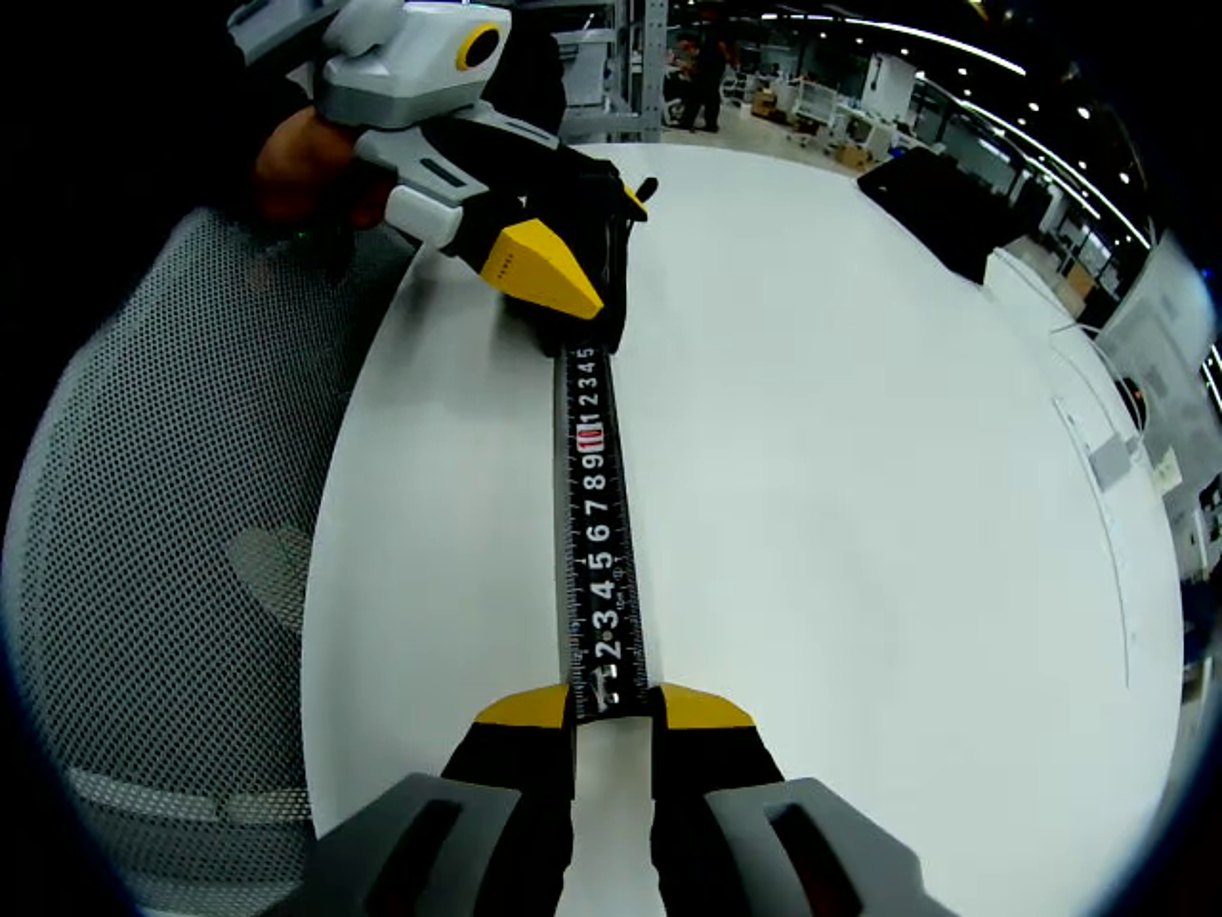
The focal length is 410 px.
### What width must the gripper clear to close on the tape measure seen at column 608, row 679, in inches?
0.9

